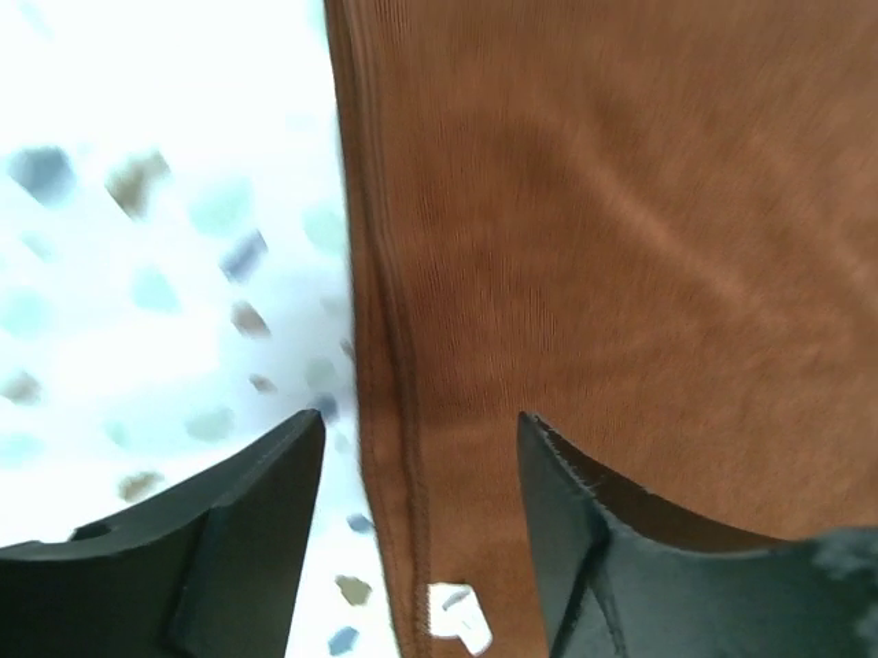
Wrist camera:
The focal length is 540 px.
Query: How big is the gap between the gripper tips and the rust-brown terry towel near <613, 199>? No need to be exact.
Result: Distance is 10cm.
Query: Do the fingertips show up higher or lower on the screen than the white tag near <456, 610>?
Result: The fingertips are higher in the 2D image.
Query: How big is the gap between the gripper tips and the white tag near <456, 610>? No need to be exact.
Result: Distance is 12cm.
